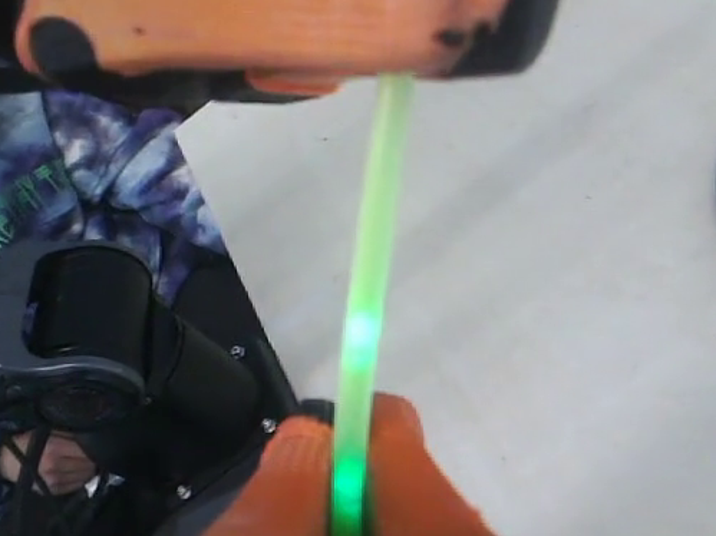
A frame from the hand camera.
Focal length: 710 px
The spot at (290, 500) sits 8.2 centimeters from the camera.
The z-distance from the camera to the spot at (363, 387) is 9.4 centimeters.
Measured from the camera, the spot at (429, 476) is 9.0 centimeters away.
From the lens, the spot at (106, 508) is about 47.5 centimeters away.
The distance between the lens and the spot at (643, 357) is 39.1 centimeters.
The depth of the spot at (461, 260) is 49.5 centimeters.
